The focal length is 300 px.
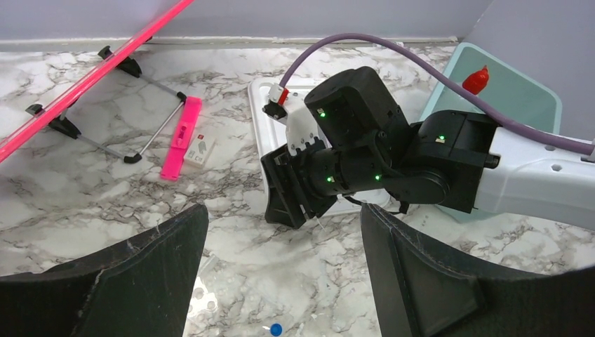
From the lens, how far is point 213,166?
0.491 metres

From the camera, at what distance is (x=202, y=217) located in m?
0.139

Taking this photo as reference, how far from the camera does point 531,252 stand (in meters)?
0.551

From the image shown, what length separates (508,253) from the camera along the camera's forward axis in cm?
53.8

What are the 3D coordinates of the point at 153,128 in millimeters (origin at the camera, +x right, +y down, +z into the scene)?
(-243, -72, 498)

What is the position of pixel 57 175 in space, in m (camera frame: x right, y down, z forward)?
(-0.347, 0.005, 0.429)

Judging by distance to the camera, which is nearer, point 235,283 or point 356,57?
point 235,283

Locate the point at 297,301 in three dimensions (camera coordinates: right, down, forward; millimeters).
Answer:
(-4, 180, 421)

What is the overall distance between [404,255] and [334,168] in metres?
0.236

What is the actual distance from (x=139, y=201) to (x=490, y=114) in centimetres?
44.5

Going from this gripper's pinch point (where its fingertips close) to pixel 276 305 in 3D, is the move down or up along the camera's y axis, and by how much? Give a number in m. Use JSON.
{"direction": "down", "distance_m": 0.163}

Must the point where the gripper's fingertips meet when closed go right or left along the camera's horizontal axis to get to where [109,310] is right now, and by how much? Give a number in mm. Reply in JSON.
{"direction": "left", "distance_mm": 37}

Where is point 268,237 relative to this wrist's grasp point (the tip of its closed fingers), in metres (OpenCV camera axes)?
(-0.041, 0.079, 0.306)

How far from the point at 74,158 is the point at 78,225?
107 millimetres

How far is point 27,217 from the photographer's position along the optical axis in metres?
0.395

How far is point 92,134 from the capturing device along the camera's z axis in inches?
18.51

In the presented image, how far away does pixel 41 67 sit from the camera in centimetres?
50.6

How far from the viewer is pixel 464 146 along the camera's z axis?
240 mm

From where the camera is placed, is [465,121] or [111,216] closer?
[465,121]

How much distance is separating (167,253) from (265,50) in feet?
2.019

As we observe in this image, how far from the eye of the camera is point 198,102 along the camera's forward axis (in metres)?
0.527

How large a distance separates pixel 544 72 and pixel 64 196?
0.970 meters

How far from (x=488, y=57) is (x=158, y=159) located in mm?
614

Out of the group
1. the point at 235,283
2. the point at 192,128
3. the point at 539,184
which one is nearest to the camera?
the point at 539,184

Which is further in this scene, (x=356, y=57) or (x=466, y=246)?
(x=356, y=57)

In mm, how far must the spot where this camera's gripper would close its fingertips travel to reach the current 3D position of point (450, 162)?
154

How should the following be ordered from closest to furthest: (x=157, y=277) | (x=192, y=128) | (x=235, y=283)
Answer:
(x=157, y=277) → (x=235, y=283) → (x=192, y=128)
